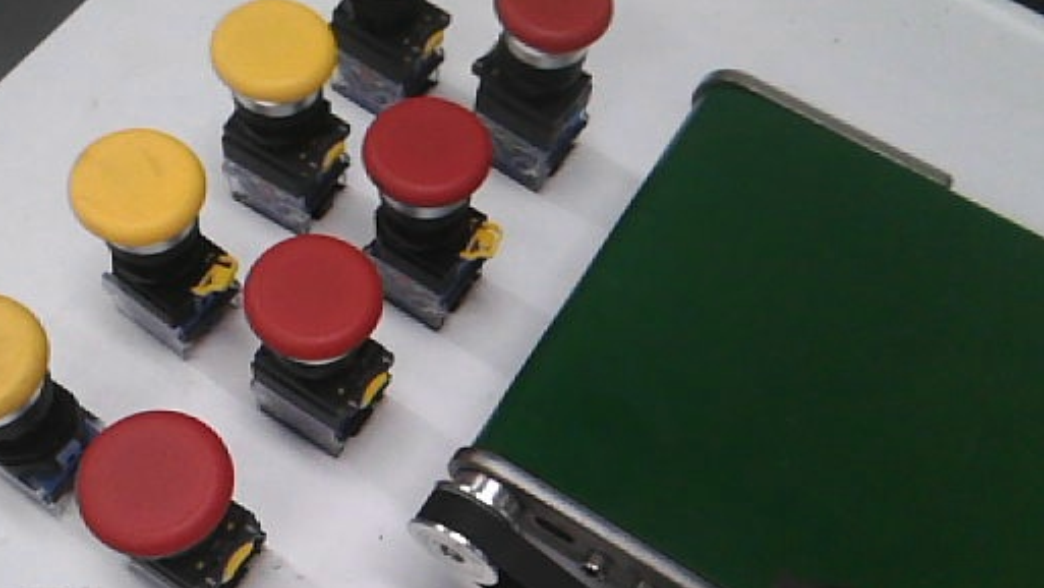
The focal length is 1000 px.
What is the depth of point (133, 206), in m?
0.278
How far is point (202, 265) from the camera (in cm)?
31.4
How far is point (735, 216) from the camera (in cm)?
29.5
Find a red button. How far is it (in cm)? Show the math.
Position in the image: (153, 485)
Edge pixels: (78, 484), (233, 484)
Size in the image = 233 - 78 = 155 px
Actual size: about 3.7 cm
Depth = focal length * actual size / size in the image = 1000 * 3.7 / 155 = 23.9 cm
